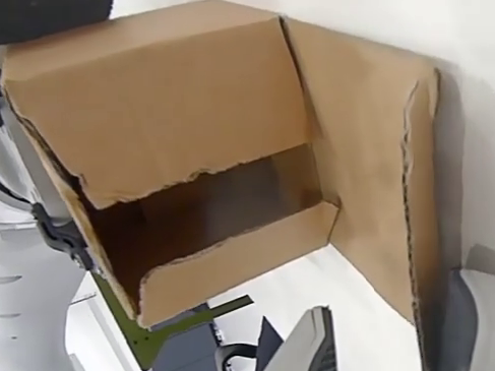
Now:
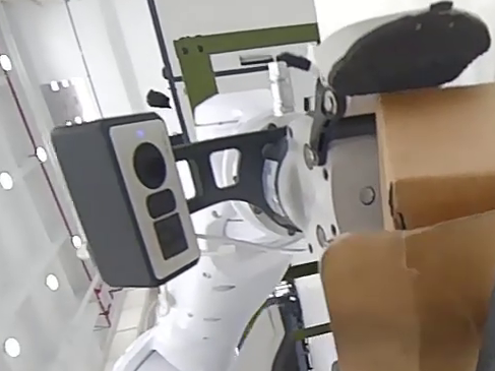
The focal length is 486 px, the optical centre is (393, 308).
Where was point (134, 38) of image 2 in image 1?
out of view
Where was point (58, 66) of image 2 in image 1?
out of view
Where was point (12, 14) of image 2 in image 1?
out of view
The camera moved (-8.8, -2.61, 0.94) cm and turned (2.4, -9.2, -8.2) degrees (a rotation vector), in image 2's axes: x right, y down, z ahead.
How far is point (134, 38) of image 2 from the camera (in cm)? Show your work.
Match in image 1: out of view, so can't triangulate
Depth ≈ 576.0 cm
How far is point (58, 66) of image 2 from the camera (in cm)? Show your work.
Match in image 1: out of view, so can't triangulate
Depth ≈ 598.3 cm
